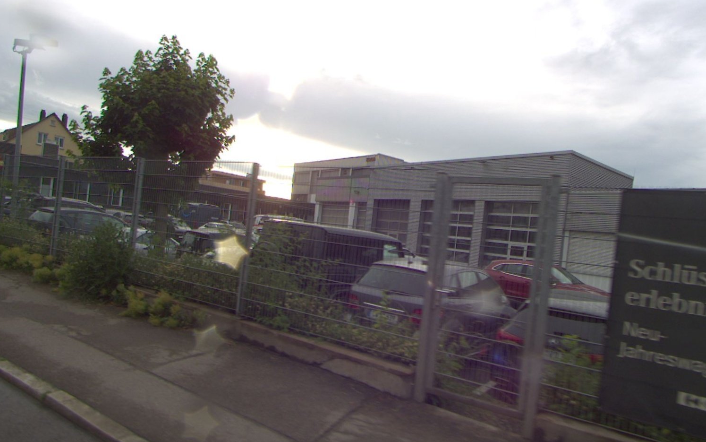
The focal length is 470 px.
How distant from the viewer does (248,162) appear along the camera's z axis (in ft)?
19.8

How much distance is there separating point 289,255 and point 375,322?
1.47 meters

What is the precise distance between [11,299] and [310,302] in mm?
4452

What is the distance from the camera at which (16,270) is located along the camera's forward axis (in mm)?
9118

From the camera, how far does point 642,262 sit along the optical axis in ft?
11.2

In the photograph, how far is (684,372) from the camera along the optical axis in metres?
3.19

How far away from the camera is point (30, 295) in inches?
280

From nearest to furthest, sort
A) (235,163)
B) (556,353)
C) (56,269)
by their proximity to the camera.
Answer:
1. (556,353)
2. (235,163)
3. (56,269)

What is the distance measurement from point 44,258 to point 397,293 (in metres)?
7.53

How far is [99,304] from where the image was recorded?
22.8 feet

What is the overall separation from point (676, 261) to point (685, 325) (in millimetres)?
452

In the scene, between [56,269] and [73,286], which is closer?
[73,286]

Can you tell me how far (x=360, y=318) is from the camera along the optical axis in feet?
18.2

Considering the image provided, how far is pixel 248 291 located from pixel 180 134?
19.8 ft

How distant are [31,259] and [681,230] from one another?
9.74 m

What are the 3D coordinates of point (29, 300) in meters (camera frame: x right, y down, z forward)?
(-4.60, 1.10, 6.85)

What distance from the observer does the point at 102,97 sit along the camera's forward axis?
33.7 ft

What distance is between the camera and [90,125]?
421 inches

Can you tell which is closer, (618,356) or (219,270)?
(618,356)

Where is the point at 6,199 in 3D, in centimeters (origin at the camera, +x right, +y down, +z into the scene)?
(-721, -41, 1015)

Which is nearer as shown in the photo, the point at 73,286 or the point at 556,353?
the point at 556,353

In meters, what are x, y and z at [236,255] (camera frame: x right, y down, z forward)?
(-1.54, 0.46, 6.29)

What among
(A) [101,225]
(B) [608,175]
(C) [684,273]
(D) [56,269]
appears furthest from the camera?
(B) [608,175]
